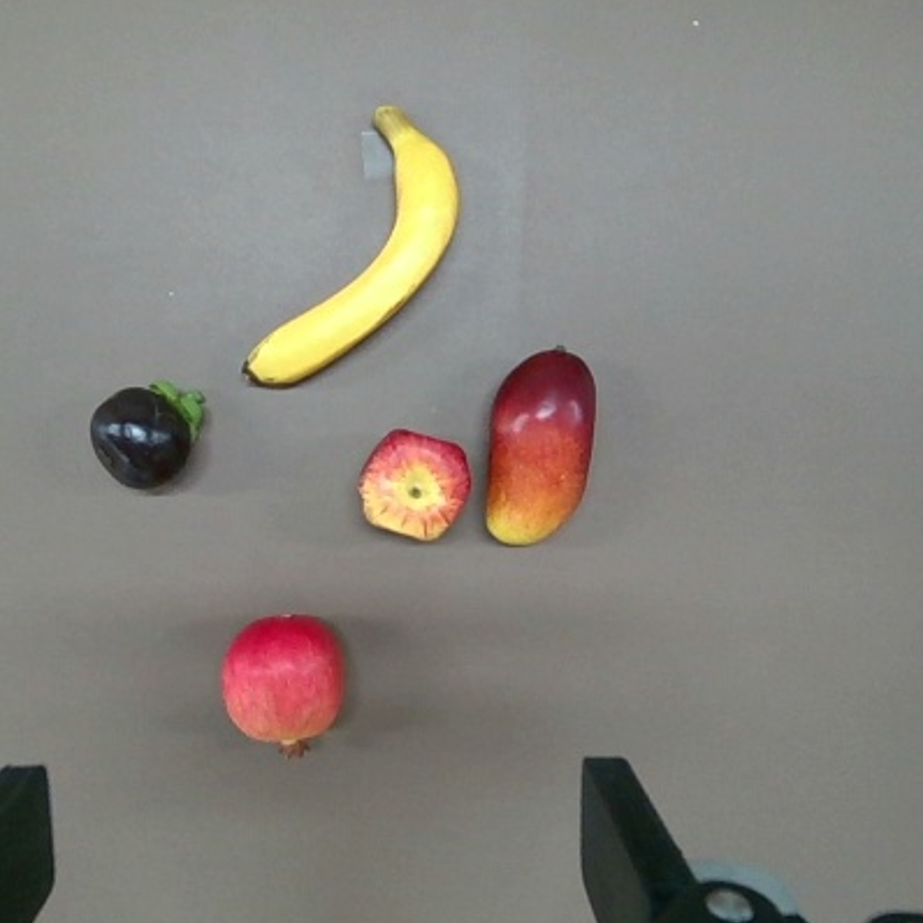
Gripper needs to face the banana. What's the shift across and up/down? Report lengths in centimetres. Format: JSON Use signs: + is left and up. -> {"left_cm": 2.8, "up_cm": 9.1}
